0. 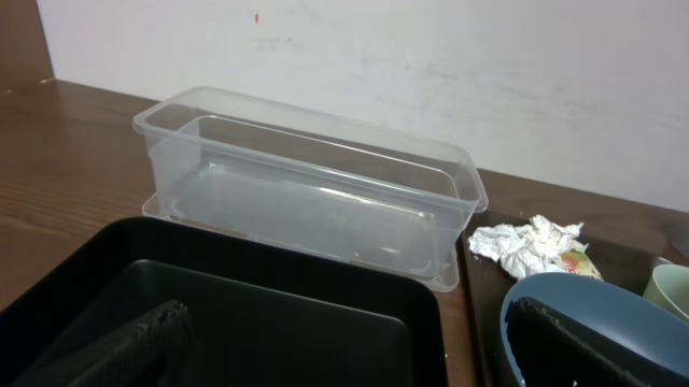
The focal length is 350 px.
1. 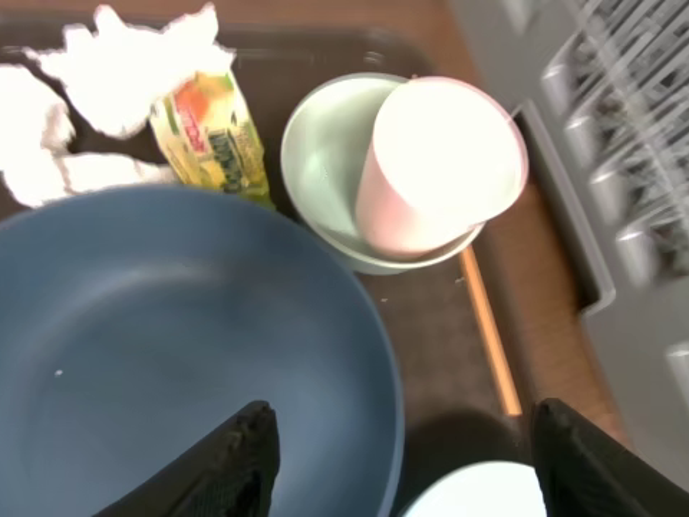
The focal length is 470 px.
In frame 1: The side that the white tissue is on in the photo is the left.
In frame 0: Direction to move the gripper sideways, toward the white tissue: right.
